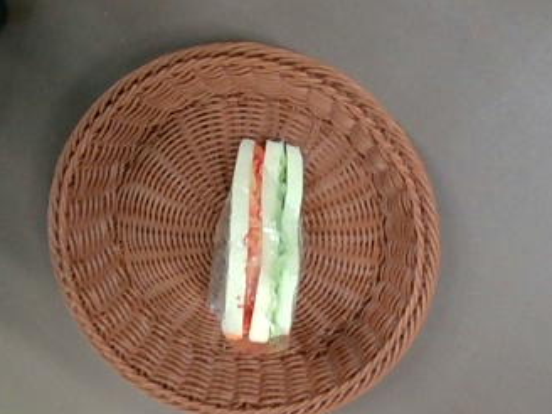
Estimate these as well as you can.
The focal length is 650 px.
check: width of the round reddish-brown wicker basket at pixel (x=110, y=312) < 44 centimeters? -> Yep.
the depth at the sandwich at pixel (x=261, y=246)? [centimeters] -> Maybe 44.5 centimeters.
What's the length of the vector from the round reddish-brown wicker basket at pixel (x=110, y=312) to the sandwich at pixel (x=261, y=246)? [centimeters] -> Close to 16.5 centimeters.
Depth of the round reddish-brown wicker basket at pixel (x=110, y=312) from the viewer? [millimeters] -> The round reddish-brown wicker basket at pixel (x=110, y=312) sits about 533 millimeters away.
